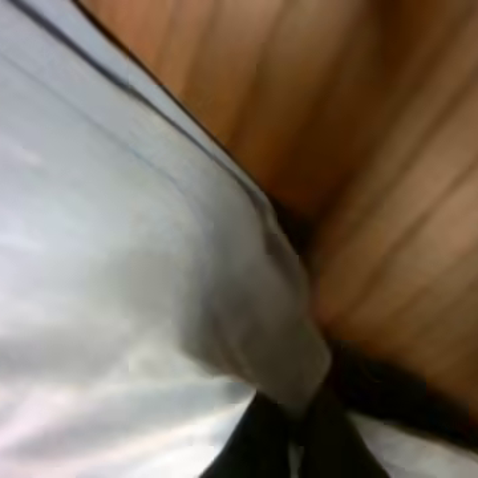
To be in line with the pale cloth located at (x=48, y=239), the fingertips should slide 6.3 cm to the left.
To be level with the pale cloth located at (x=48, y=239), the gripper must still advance 2.8 cm.
